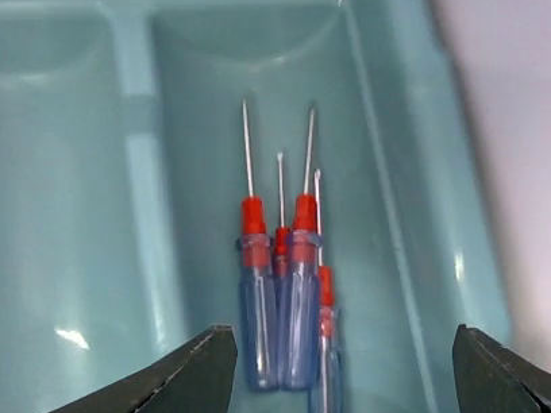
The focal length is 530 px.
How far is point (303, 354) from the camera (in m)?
0.27
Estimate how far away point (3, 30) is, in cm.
25.5
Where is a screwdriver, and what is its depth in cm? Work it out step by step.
Pixel: (257, 280)
Edge pixels: (248, 104), (261, 390)
Size in the image = √((261 - 248)² + (390 - 104)²) = 286 px
Physical size ≈ 15.8 cm
Depth = focal length × physical size / size in the image = 530 × 15.8 / 286 = 29.3 cm
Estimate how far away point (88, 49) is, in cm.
26.7
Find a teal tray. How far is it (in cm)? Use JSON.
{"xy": [85, 70], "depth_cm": 27.5}
